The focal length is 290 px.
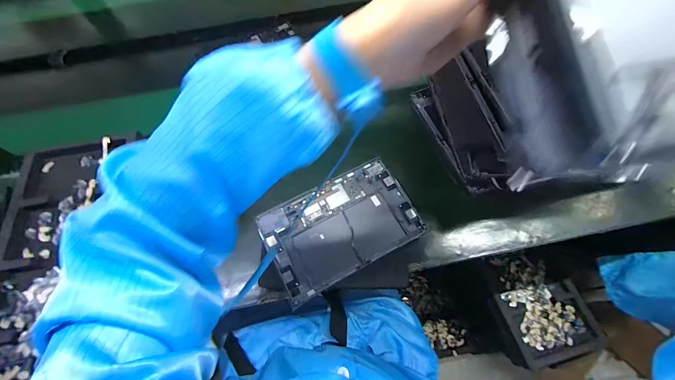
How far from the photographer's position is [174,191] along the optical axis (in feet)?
0.694

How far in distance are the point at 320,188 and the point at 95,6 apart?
1083 mm

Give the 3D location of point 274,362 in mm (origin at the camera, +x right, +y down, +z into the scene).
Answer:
(-85, 232, 386)

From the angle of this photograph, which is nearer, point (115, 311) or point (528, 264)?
point (115, 311)

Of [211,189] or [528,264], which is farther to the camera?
[528,264]

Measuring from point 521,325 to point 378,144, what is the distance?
601 millimetres

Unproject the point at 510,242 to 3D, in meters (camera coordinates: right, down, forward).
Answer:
(0.301, 0.091, 0.499)

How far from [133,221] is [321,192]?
13.36 inches

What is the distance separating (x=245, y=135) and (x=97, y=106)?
3.542ft

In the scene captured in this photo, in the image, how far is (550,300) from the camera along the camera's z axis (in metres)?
0.755

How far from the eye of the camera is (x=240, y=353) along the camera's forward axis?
53.9 centimetres

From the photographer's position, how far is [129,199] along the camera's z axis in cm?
20.8

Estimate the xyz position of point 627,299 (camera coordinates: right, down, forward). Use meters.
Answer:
(0.677, 0.254, 0.668)

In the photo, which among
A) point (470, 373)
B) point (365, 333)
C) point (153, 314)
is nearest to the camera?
point (153, 314)

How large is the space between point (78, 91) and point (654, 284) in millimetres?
1588

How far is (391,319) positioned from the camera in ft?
1.857

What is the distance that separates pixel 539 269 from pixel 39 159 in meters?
1.232

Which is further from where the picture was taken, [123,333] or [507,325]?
[507,325]

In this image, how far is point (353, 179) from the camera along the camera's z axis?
21.10 inches

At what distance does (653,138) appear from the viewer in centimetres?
12.5

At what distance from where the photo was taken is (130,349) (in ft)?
0.642

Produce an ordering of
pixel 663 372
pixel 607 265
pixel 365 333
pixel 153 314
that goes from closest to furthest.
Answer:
1. pixel 153 314
2. pixel 663 372
3. pixel 365 333
4. pixel 607 265

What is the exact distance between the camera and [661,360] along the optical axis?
273 mm
